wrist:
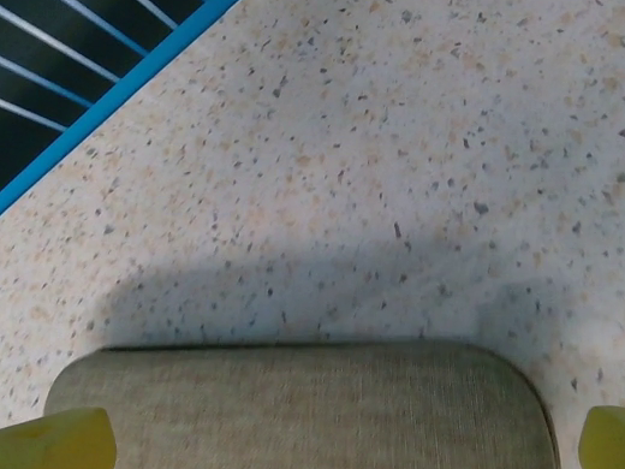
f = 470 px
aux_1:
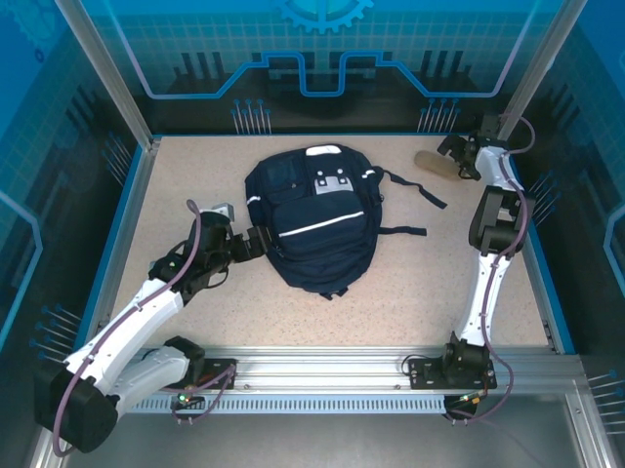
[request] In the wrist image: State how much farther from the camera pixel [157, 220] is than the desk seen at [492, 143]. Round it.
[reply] 5 cm
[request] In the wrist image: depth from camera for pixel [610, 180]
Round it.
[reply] 13 cm
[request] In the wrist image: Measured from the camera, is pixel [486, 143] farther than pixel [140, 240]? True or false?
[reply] False
